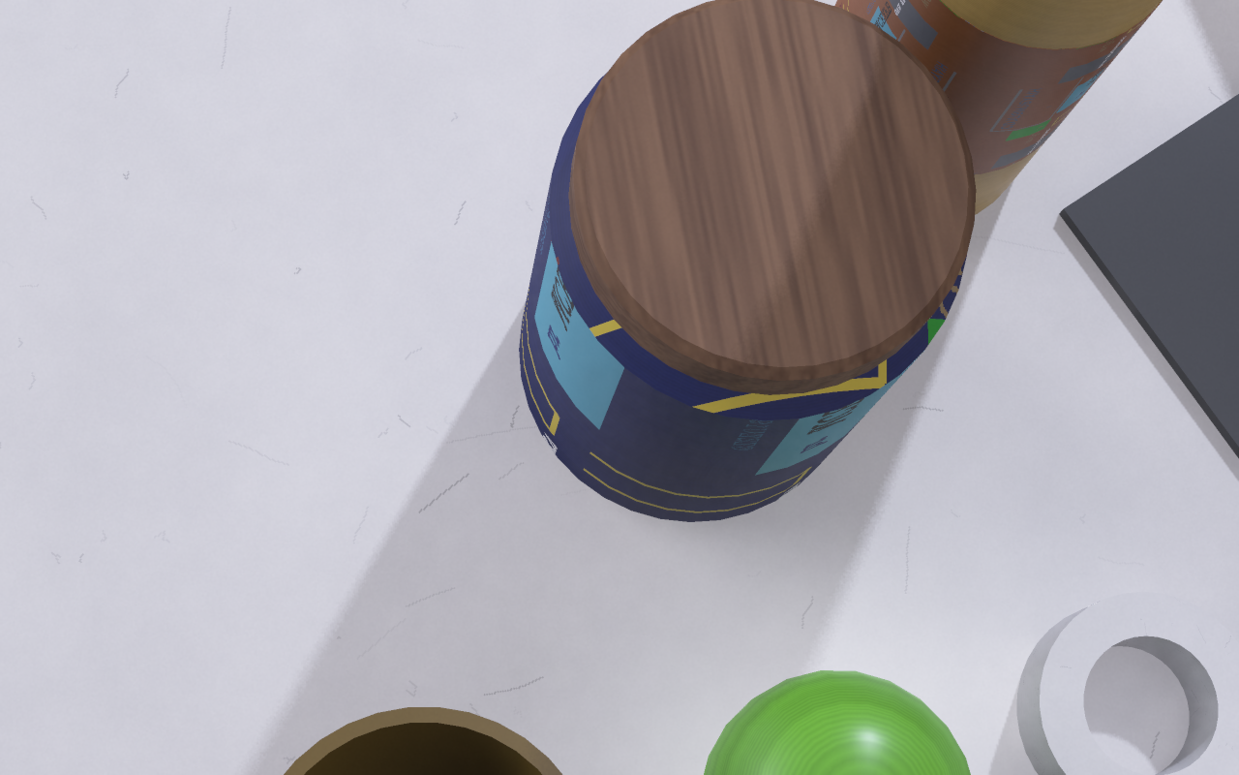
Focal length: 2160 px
| est. distance pixel (633, 616) to the jar seen at (740, 254) | 141mm. |
| distance camera to the jar seen at (740, 254) | 394mm. |
| pixel (420, 184) z-depth | 531mm. |
